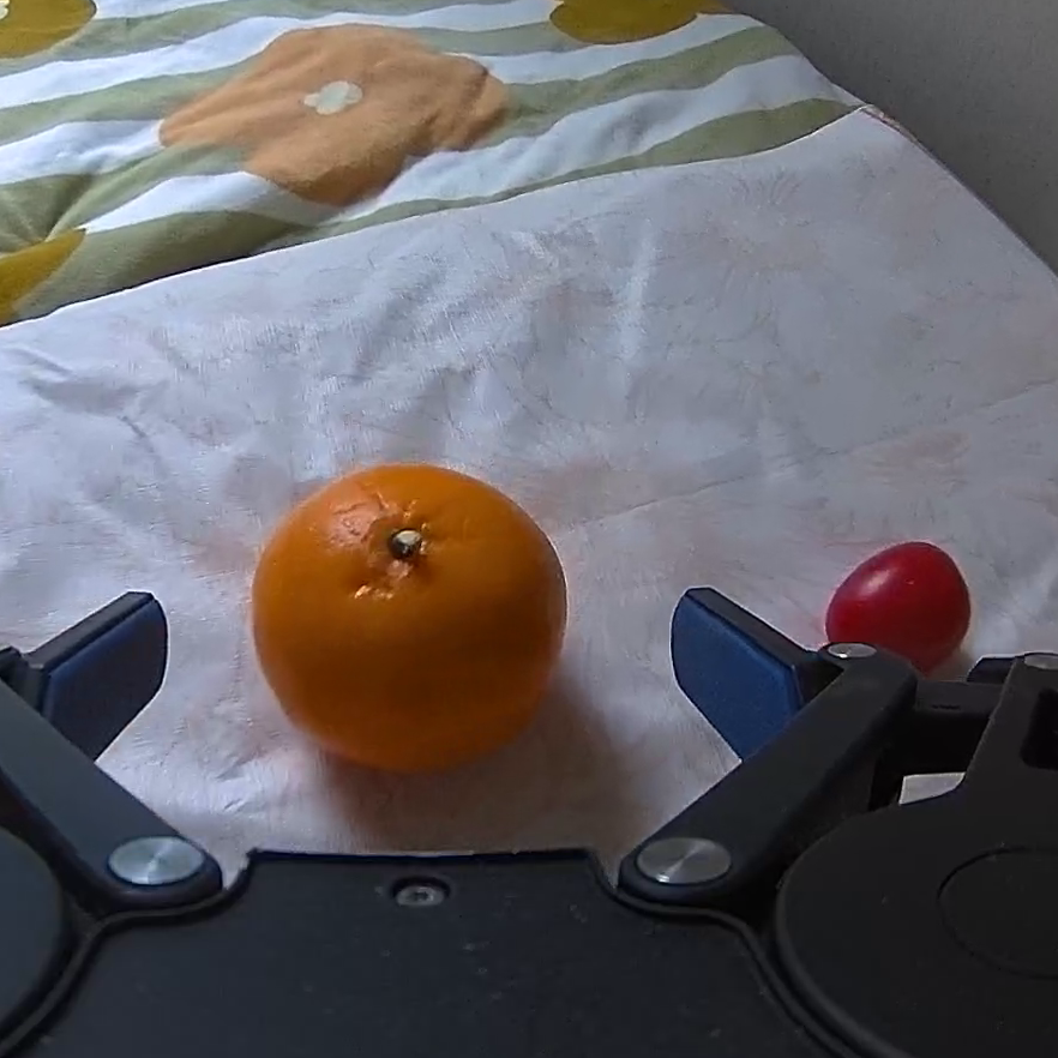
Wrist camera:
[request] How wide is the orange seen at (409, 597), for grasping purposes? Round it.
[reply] roughly 2 inches
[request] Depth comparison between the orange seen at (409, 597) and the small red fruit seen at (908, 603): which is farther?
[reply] the small red fruit
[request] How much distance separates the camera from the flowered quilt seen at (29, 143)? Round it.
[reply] roughly 28 inches
